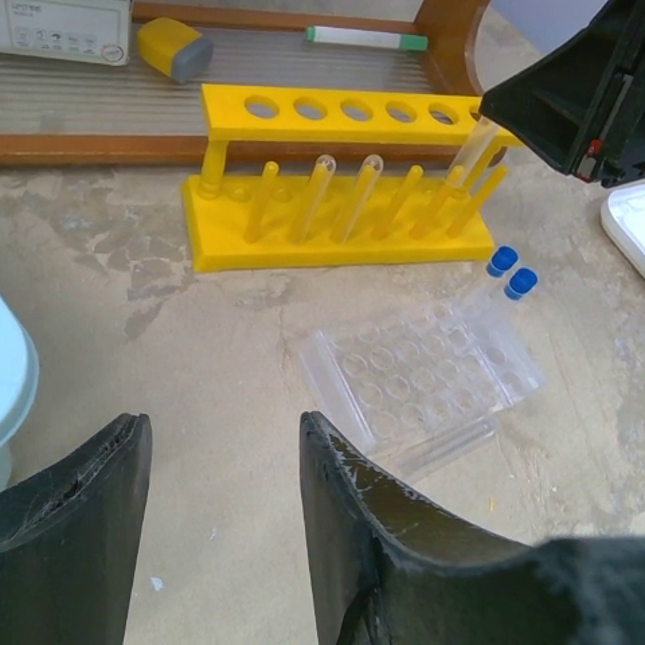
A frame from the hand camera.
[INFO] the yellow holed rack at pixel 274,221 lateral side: right
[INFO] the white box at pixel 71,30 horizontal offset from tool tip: left 0.125 m
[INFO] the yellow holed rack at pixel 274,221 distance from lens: 0.408 m
